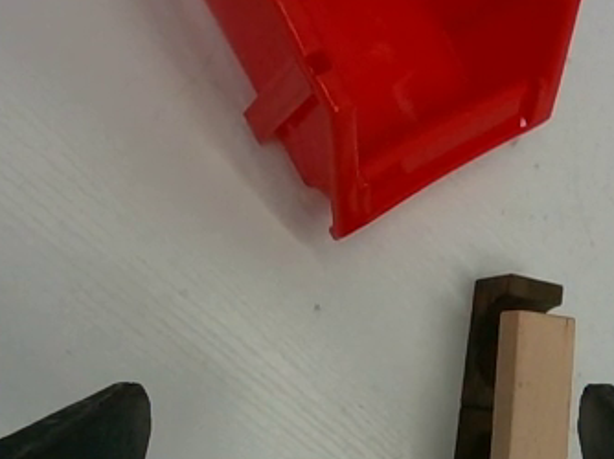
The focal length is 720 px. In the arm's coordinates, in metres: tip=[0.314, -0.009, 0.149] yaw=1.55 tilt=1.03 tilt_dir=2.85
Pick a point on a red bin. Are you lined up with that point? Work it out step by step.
Red bin: pixel (394, 6)
Spot straight below the gripper: (214, 421)
Offset right in the picture ≈ 0.072 m
Offset up in the picture ≈ 0.188 m
Picture right, in the arm's axes = (cos(yaw), sin(yaw)) = (cos(1.55), sin(1.55)) = (0.021, 1.000)
Picture up, in the arm's axes = (-sin(yaw), cos(yaw)) = (-1.000, 0.021)
Move = offset right × picture right + offset up × picture up = 0.072 × (0.021, 1.000) + 0.188 × (-1.000, 0.021) = (-0.186, 0.076) m
Target = tip + move = (0.314, -0.009) + (-0.186, 0.076) = (0.128, 0.067) m
Length of the move = √((-0.186)² + 0.076²) = 0.201 m
Lined up (within 0.02 m)? 0.201 ≥ 0.02, so no
